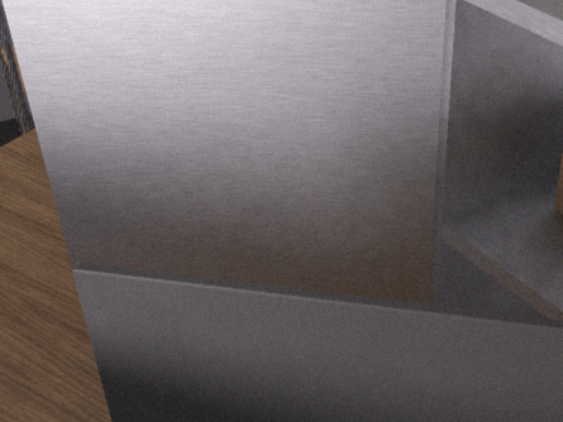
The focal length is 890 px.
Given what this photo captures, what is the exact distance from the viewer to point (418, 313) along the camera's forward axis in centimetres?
44.6

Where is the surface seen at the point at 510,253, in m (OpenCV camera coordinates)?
(0.203, 0.038, 0.772)

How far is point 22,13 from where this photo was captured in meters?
0.744

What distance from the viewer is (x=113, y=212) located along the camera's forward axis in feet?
2.813

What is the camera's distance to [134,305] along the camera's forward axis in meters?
0.494

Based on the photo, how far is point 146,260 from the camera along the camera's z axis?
2.916 feet

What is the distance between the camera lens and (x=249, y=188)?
0.822m

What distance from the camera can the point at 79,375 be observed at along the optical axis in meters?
1.040

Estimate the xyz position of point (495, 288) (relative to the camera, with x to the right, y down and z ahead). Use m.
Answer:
(0.225, 0.082, 0.920)

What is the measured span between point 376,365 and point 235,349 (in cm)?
7.9

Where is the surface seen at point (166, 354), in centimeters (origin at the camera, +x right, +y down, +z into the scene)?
(-6.6, 8.2, 51.2)

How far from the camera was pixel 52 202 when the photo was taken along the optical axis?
132.7cm

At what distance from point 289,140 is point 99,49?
0.177 m

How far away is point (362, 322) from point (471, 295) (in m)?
0.467

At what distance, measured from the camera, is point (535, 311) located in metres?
0.993
